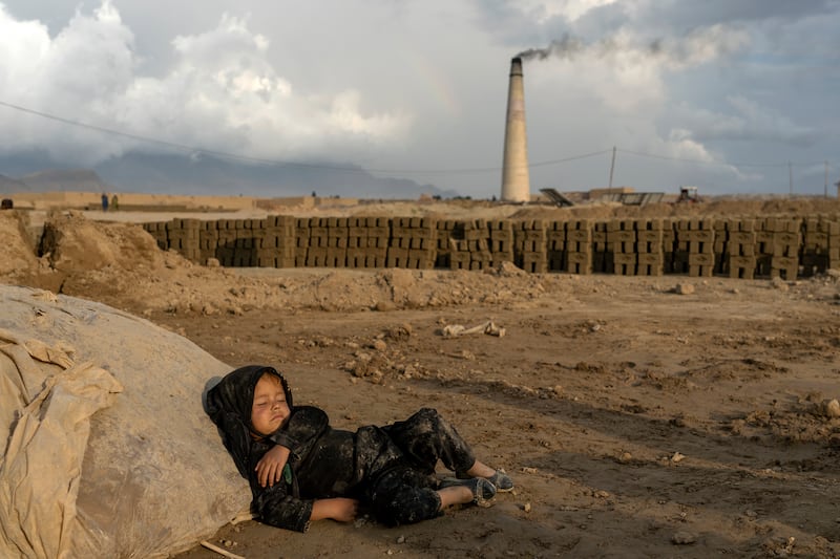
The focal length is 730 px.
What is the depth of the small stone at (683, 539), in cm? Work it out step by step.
Opposite edges: (670, 538), (697, 538)
True span ≈ 12.5 cm
Span in pixels = 697 - 670 = 27 px
Depth = focal length * true span / span in pixels = 730 * 12.5 / 27 = 338.0 cm
